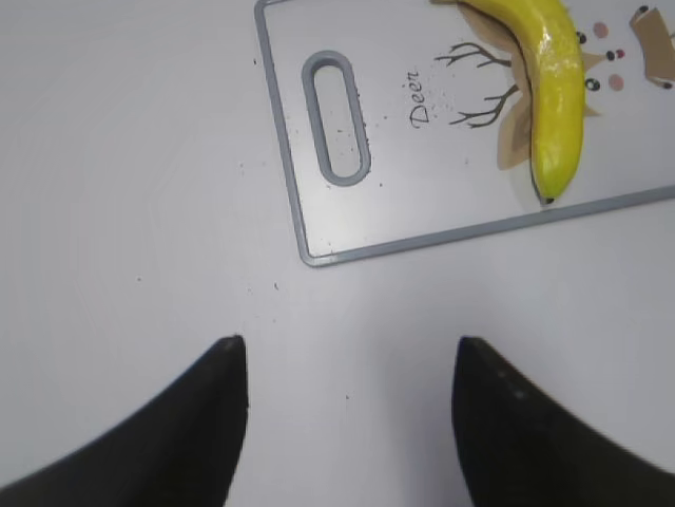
Am I, at my fingertips, closer than 20 cm to the banana @ (542, 26)? Return a boolean. False
